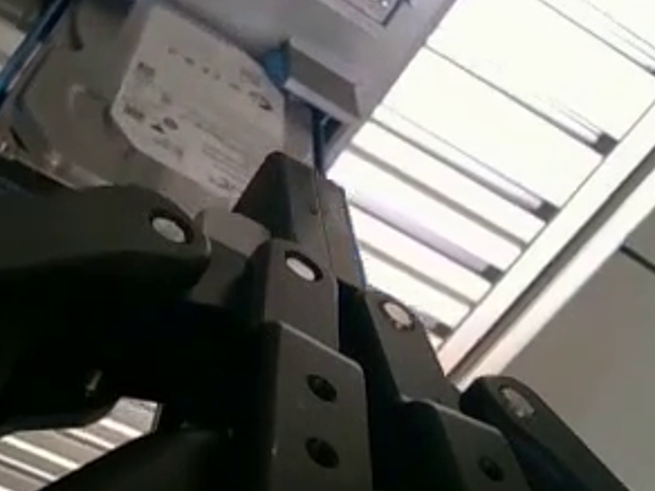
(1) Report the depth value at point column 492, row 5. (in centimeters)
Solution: 35.9 cm
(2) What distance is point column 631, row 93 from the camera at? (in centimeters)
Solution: 38.3 cm
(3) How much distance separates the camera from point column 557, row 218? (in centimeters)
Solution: 41.5 cm
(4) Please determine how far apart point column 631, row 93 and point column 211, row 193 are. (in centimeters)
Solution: 21.3 cm
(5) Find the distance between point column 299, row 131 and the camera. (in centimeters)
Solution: 32.1 cm
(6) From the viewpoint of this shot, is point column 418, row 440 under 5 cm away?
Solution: no
